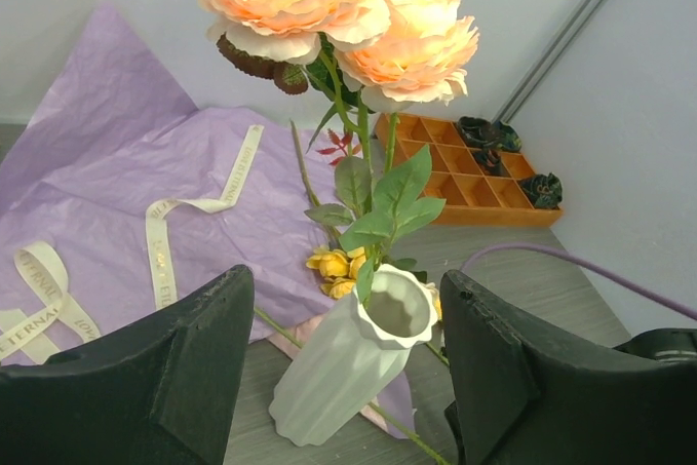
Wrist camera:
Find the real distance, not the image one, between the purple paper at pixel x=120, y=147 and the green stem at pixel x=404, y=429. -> 51.9 cm
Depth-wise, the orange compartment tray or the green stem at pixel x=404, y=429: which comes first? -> The green stem
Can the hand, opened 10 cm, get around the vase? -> Yes
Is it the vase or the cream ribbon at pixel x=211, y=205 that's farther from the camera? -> The cream ribbon
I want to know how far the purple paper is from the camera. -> 59.8 cm
